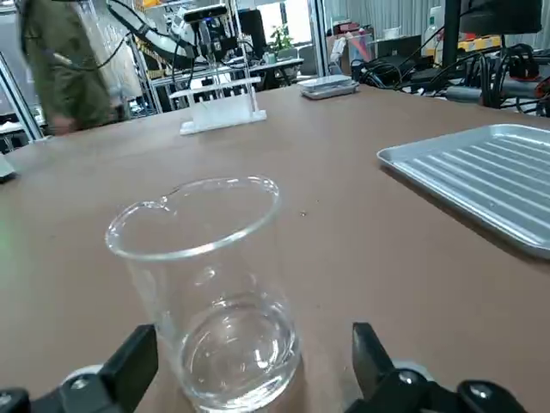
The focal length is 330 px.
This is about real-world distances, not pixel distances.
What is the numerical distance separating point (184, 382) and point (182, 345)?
0.064 ft

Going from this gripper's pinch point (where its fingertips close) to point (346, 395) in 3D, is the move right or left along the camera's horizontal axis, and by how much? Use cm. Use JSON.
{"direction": "right", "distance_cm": 4.3}

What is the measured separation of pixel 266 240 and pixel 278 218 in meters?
0.076

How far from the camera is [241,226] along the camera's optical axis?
22.6 centimetres

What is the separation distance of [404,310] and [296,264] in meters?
0.090

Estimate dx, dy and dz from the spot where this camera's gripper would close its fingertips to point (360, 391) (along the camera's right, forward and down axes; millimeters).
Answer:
(50, 6, 36)

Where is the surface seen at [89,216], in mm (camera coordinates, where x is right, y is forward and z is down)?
(-250, 443, 11)

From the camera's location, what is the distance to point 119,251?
208 millimetres

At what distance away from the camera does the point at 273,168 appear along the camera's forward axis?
0.489 metres

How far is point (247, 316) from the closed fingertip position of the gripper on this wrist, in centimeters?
4.9

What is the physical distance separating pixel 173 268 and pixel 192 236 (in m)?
0.036

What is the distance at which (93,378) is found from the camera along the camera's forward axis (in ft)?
0.322

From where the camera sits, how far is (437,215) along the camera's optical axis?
0.295 m

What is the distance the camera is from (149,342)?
0.427 feet

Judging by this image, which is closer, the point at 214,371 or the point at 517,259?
the point at 214,371

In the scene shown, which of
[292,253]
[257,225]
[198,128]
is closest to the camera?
[257,225]

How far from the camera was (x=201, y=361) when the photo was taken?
0.183 metres

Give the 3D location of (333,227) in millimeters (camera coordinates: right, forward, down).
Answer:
(53, 308, 18)

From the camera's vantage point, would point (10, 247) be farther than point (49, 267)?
Yes

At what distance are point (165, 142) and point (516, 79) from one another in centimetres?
76.4

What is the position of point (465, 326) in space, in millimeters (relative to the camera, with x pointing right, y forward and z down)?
(106, 185, 66)

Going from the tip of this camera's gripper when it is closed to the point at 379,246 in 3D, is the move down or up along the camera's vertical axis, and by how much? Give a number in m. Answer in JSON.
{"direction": "up", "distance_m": 0.023}

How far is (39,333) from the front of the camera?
0.797 feet

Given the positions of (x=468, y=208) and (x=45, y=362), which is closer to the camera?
(x=45, y=362)

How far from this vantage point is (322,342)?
193 mm

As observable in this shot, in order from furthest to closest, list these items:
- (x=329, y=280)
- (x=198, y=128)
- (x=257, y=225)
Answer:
(x=198, y=128), (x=329, y=280), (x=257, y=225)

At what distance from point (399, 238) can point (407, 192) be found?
0.091m
